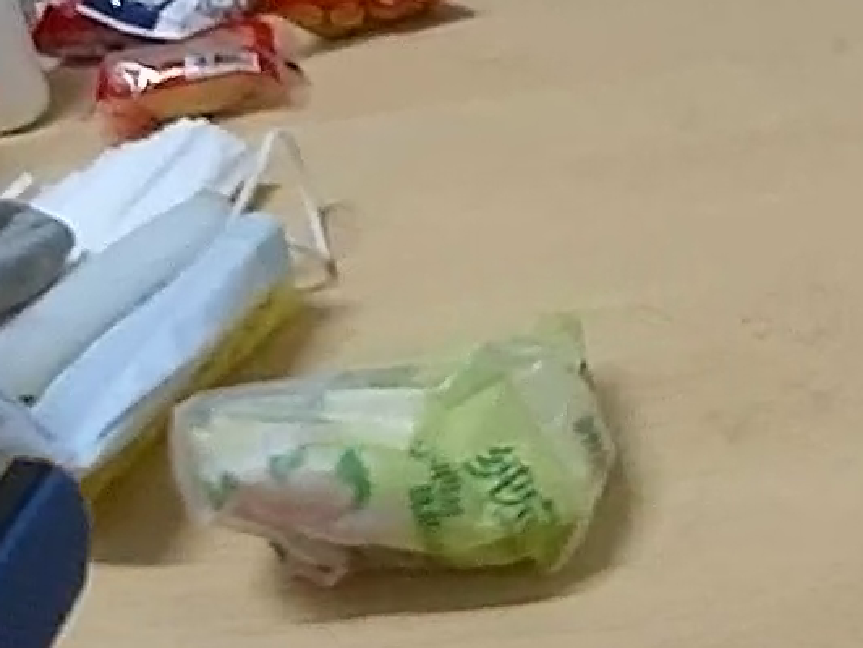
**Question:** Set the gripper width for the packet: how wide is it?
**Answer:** 36 mm

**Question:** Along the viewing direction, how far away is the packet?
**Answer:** 158 mm

